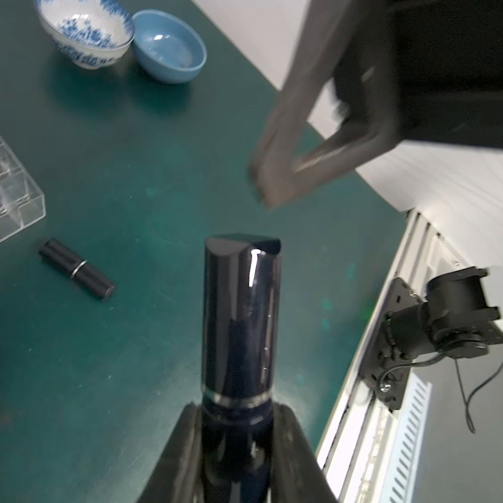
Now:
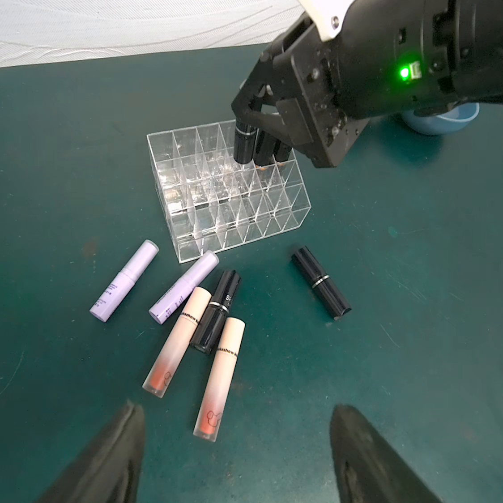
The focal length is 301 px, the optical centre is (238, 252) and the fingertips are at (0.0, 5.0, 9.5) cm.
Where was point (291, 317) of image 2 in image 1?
[56, 318]
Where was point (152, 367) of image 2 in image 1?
out of view
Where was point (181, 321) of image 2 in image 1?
out of view
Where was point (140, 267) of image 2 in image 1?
out of view
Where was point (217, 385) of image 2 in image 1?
out of view
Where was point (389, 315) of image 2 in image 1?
[158, 274]
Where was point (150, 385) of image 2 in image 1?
out of view
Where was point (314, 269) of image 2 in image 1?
[68, 260]
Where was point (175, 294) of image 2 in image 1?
out of view
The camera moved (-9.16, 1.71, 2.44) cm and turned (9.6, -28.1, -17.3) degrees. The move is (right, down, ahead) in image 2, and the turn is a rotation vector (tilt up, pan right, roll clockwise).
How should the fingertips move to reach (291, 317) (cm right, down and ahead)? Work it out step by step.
Same point in image 1: (56, 318)
Lens distortion: small
With the camera's turn undone = (56, 318) rotated by (-9.6, 28.1, 17.3) degrees = (201, 328)
Disparity in x = 201 - 291 = -90 px
Pixels from centre = 201 - 238 = -37 px
Depth = (focal length × move right - pixels from centre × move ahead) / disparity = (301 × (-9.16) - (-37) × 2.44) / (-90) = (-2757.16 - (-90.28)) / (-90) = -2666.88 / (-90) = 29.6 cm
Right of the camera ≈ 5.3 cm
Down from the camera ≈ 6.1 cm
Offset = (right, down, depth) - fingertips = (5.3, 6.1, 29.6) - (0.0, 5.0, 9.5) = (5.3, 1.1, 20.1) cm
Between the fingers? no
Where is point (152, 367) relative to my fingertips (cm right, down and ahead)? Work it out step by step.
Same point in image 1: out of view, so can't triangulate
Depth ≈ 24.9 cm
Right of the camera ≈ -7.1 cm
Down from the camera ≈ 9.0 cm
Offset = (right, down, depth) - fingertips = (-7.1, 9.0, 24.9) - (0.0, 5.0, 9.5) = (-7.1, 4.0, 15.4) cm
Between the fingers? no
